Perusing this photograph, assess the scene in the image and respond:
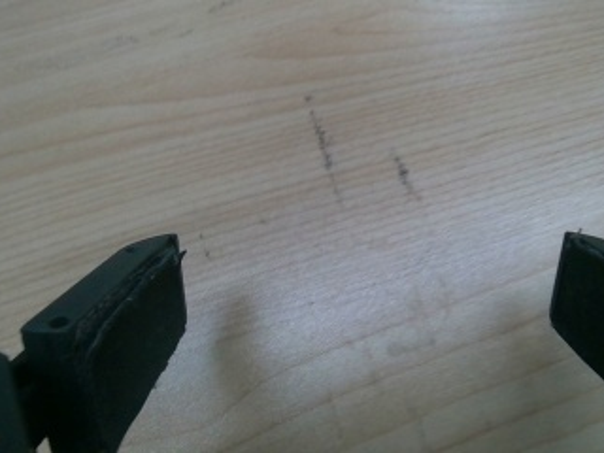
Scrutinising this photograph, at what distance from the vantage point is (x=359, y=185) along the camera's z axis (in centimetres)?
12.5

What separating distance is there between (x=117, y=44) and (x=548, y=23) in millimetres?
159

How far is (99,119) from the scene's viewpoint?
0.148 meters

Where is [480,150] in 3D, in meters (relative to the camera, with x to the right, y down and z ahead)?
(0.056, -0.024, 0.125)

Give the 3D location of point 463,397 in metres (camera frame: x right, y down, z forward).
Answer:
(0.040, 0.043, 0.100)

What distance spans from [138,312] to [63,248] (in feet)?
0.242

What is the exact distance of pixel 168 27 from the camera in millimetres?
161

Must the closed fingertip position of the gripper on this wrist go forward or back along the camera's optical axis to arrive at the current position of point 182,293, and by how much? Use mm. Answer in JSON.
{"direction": "back", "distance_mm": 22}

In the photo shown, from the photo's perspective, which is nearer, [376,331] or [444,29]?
[376,331]

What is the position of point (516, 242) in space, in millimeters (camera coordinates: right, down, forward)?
(61, 5, 112)

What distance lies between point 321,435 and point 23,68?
0.171m

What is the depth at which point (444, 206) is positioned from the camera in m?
0.119

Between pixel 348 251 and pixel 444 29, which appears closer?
pixel 348 251

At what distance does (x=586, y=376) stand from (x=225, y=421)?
9.2 centimetres

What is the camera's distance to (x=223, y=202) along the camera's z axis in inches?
5.10

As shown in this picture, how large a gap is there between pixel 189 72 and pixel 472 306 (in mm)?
124

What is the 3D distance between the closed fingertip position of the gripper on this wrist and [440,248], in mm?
24

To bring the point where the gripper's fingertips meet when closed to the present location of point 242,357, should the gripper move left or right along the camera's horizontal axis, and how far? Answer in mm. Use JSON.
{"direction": "left", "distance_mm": 31}

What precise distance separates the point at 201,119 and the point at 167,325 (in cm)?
8.1

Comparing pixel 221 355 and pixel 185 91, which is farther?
pixel 185 91

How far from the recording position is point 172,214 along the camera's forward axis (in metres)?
0.130

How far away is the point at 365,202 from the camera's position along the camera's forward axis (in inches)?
4.85

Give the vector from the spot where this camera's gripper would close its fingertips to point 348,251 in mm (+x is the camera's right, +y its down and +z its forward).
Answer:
(-2, 0, 5)

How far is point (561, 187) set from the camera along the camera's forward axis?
0.117 m

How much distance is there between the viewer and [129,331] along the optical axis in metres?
0.071
